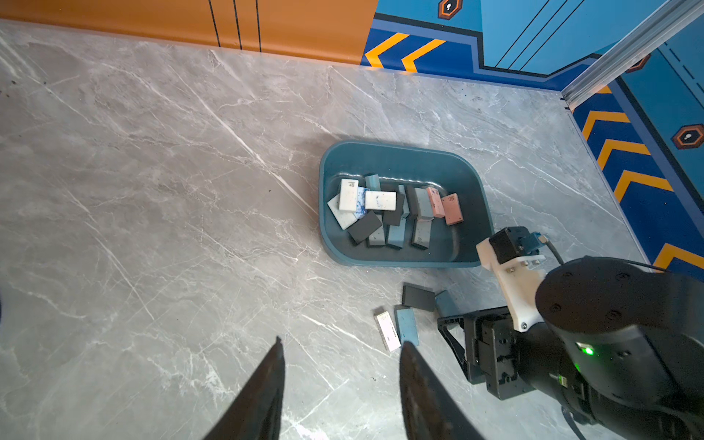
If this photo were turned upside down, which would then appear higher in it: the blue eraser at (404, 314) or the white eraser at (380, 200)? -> the blue eraser
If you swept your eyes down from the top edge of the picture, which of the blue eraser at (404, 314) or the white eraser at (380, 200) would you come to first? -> the white eraser
